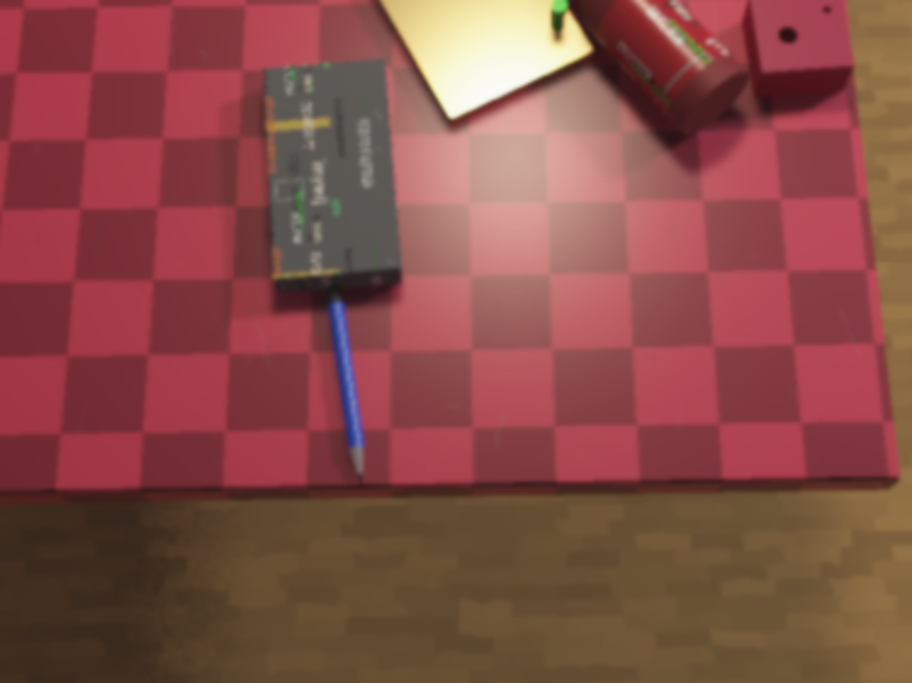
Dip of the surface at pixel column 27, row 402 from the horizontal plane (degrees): 0
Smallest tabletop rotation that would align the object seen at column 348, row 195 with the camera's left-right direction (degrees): 85
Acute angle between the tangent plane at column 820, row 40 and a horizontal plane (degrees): 0
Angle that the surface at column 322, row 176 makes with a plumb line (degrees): 90
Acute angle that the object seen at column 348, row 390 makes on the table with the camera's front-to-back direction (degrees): 6
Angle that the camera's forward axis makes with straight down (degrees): 20
